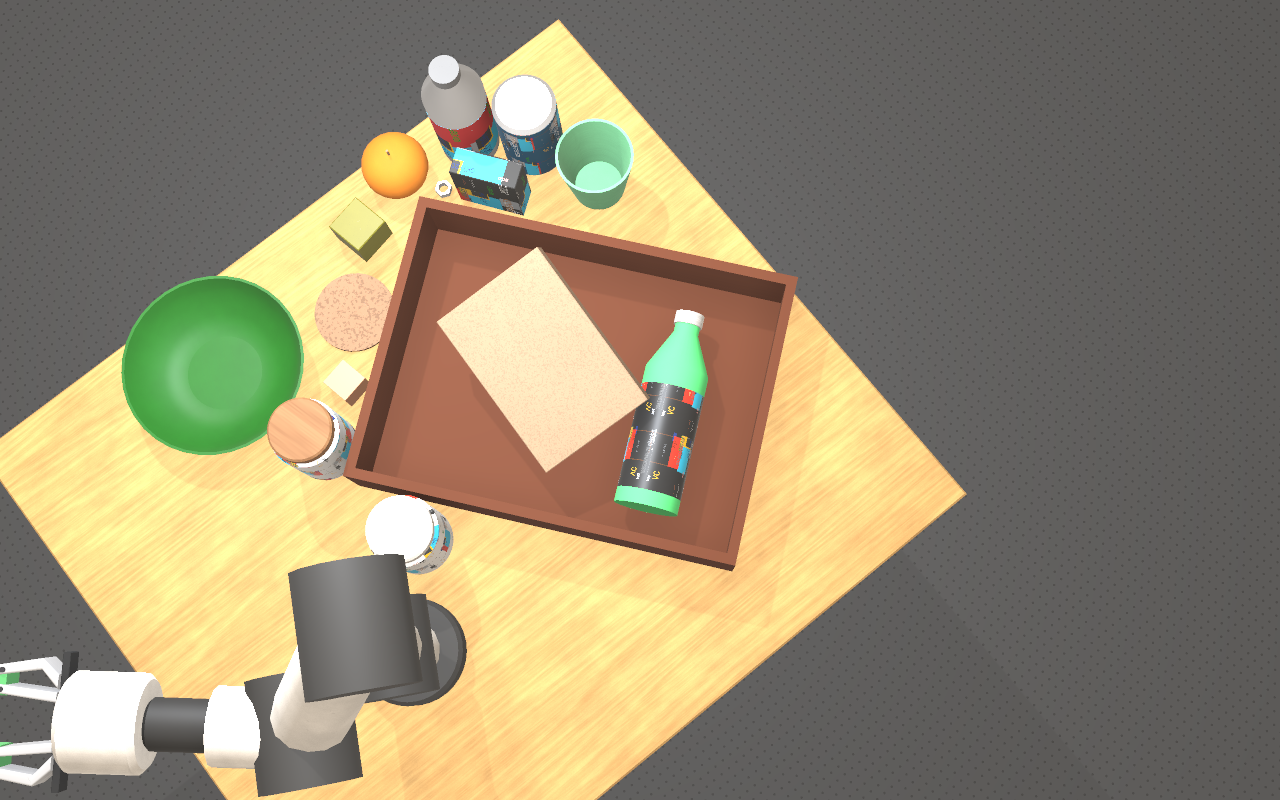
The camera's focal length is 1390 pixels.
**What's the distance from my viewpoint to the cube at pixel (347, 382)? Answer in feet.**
4.8 feet

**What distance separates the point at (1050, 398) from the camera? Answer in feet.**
7.1 feet

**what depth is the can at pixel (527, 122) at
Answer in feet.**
4.6 feet

